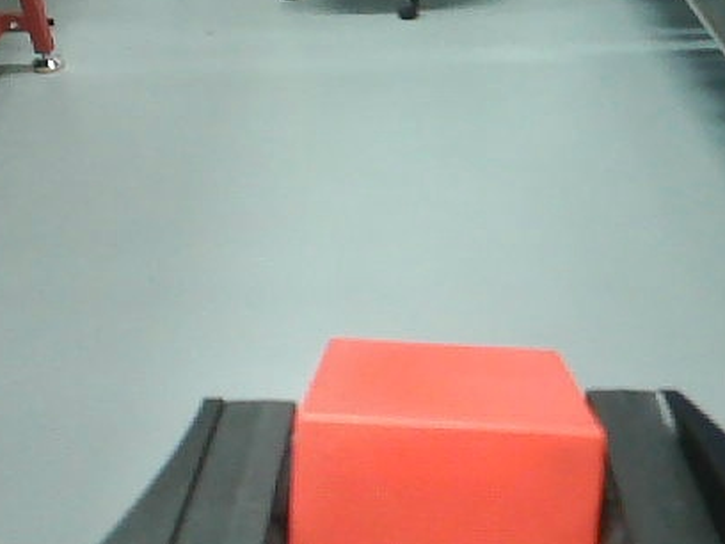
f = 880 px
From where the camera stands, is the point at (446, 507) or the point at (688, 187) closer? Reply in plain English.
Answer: The point at (446, 507) is closest.
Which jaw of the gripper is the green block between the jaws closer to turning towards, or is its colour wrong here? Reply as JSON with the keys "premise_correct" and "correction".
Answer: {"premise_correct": false, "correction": "The block between the jaws is red, not green."}
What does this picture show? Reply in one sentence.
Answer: A red block sits between the dark jaws of a gripper, with a plain grey floor beyond it.
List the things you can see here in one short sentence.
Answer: A red block, two dark gripper jaws, a grey floor, part of a red leg with a metal foot, and a small dark object at the top edge.
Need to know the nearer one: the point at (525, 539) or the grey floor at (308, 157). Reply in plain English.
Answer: the point at (525, 539)
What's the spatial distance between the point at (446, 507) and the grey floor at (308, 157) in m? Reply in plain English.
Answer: 1.86 m
